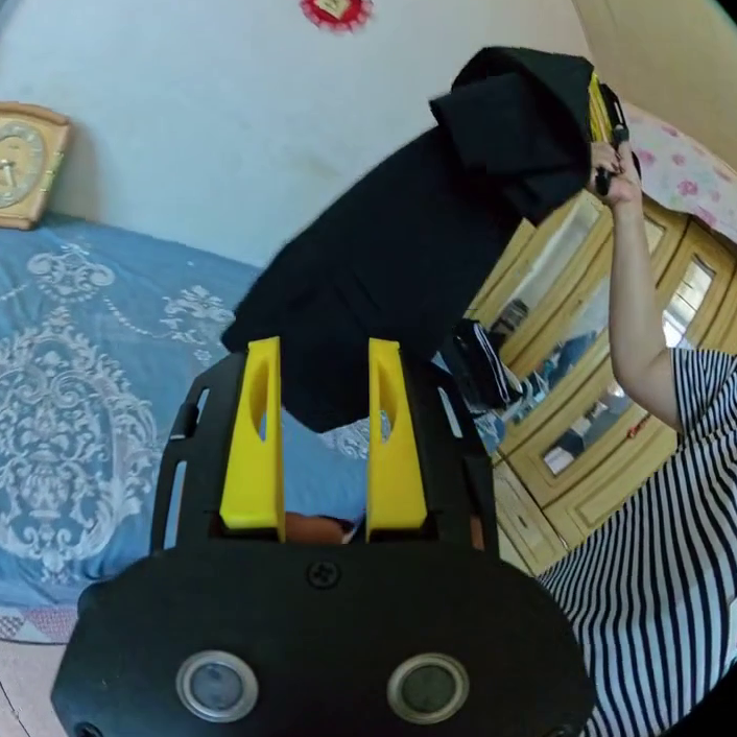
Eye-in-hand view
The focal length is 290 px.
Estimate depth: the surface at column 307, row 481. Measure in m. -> 0.826
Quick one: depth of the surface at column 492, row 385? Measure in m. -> 1.803
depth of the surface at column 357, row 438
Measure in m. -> 1.132
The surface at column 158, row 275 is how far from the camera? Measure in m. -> 1.023
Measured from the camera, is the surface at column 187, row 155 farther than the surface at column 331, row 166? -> no
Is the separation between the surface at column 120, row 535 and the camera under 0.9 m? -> yes
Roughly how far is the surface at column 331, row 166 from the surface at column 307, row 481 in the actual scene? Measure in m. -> 1.615
